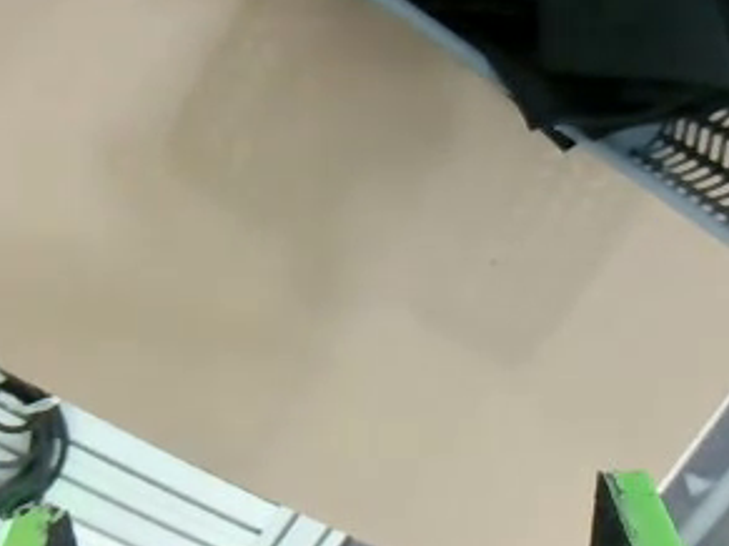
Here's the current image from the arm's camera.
<question>Tell me if the point at <690, 169> is nearer to the camera than 30 inches. True or false?</question>
<answer>True</answer>
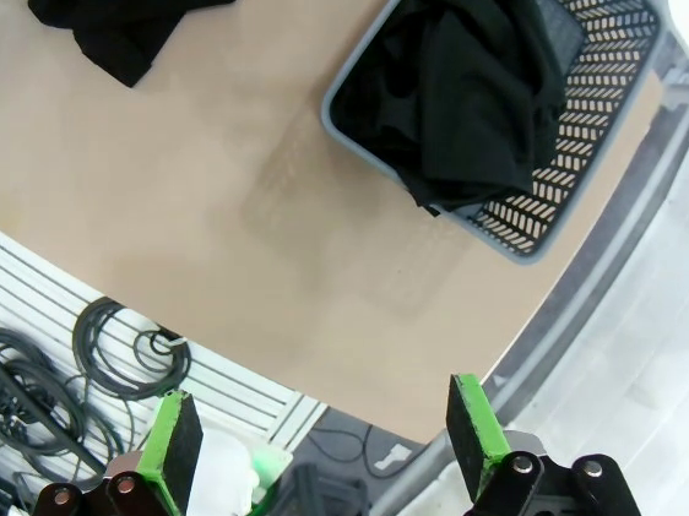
<question>Tell me if the point at <82, 47> is nearer to the camera than 8 inches. True or false?</question>
<answer>False</answer>
